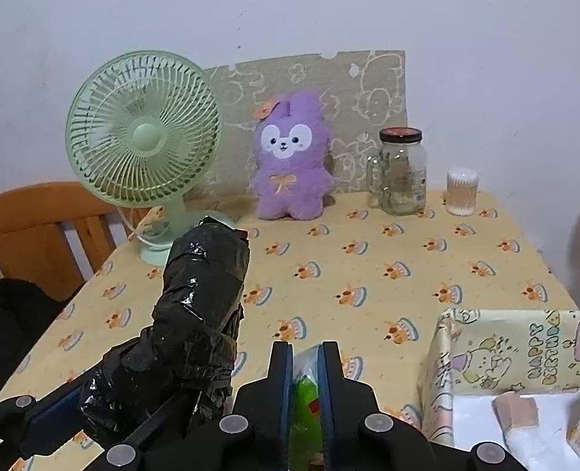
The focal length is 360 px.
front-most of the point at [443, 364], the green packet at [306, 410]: green packet at [306, 410]
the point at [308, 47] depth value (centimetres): 60
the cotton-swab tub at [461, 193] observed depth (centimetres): 56
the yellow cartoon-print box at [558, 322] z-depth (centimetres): 20
